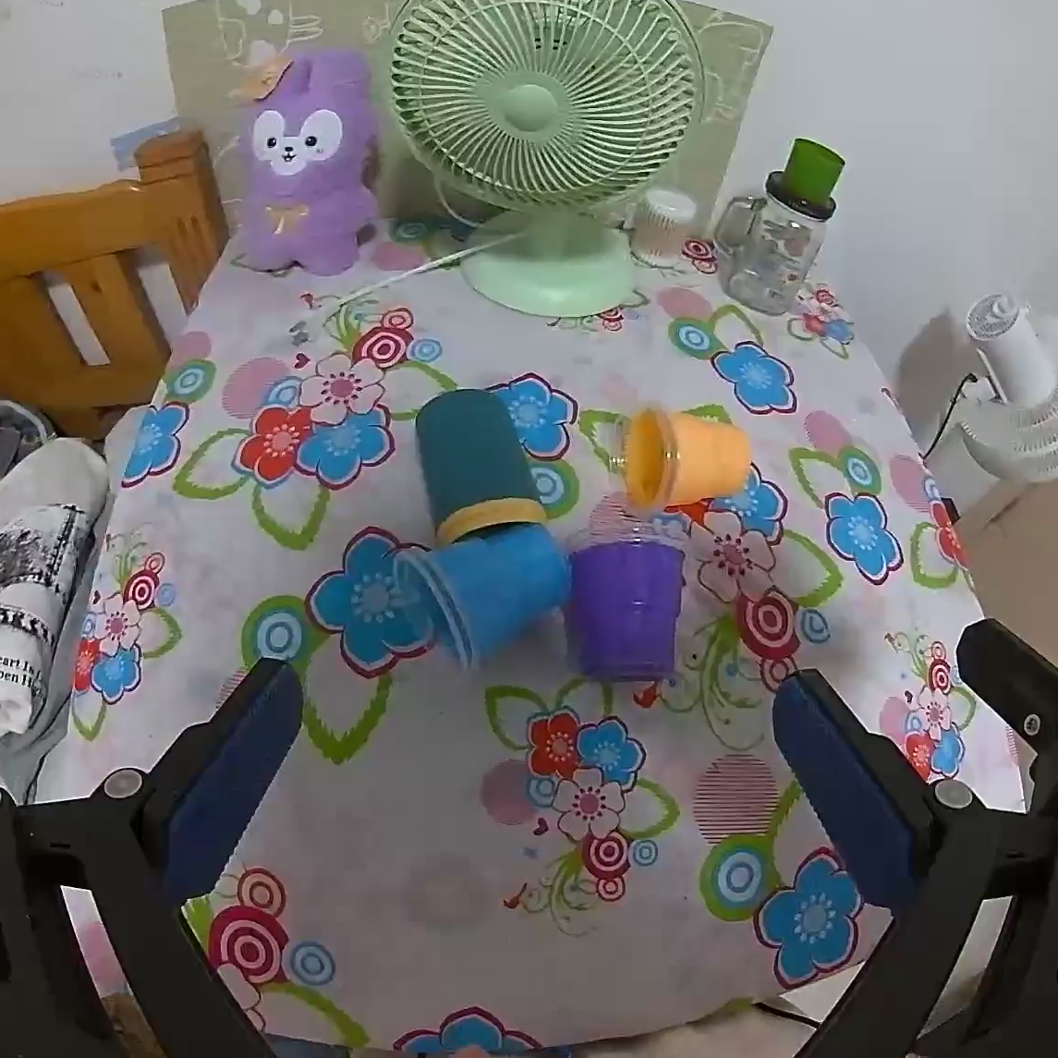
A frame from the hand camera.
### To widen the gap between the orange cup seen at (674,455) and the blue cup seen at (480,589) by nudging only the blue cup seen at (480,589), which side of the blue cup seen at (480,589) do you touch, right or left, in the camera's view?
right

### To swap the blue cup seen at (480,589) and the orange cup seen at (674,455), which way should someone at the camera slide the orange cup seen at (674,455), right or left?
left

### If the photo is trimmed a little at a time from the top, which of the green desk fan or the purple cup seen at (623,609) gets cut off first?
the green desk fan

